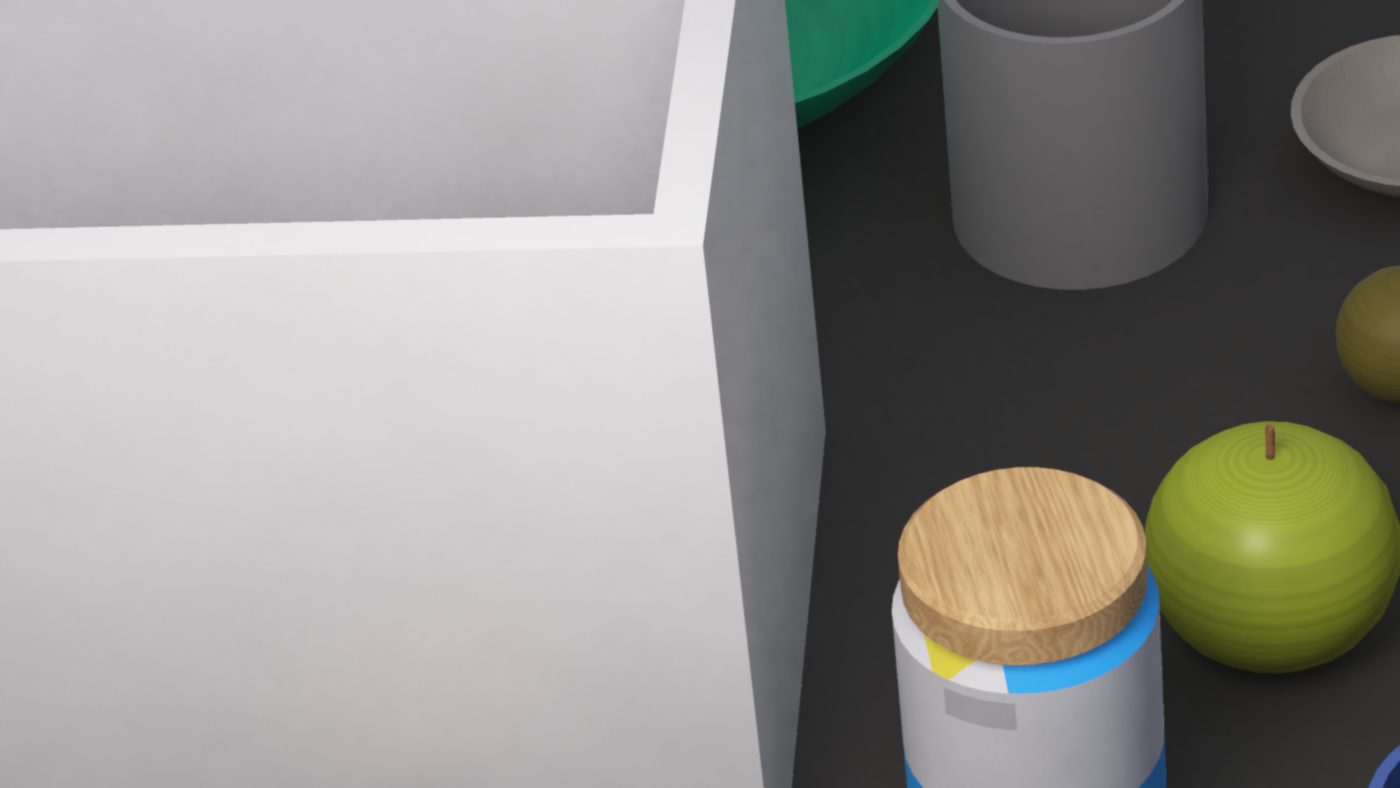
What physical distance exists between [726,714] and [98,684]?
0.158 meters

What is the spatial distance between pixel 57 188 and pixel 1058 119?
11.41 inches

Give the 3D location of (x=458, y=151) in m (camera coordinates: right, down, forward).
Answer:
(-0.067, -0.067, 1.314)

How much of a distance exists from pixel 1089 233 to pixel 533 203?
18.4 centimetres

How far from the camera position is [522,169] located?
4.318 ft

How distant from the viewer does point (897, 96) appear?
150.9cm

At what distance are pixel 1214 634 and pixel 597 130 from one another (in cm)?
21.8

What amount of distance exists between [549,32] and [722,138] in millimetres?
163

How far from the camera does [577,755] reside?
1.196 metres

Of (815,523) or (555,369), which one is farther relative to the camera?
(815,523)

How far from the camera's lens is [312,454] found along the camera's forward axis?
114.0cm

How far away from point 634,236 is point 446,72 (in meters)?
0.215

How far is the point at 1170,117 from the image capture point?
1397mm

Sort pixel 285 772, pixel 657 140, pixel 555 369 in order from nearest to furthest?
pixel 555 369 < pixel 285 772 < pixel 657 140

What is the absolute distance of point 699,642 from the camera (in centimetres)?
116.8

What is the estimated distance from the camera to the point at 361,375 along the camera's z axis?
1123mm

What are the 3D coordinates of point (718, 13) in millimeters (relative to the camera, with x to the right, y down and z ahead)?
(5, -93, 1163)

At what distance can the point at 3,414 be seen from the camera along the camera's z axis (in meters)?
1.140

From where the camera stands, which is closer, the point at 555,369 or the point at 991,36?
the point at 555,369

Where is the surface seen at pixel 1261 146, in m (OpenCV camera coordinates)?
(0.174, -0.077, 1.471)

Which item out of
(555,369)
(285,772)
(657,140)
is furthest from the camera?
(657,140)

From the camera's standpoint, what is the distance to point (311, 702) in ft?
3.911
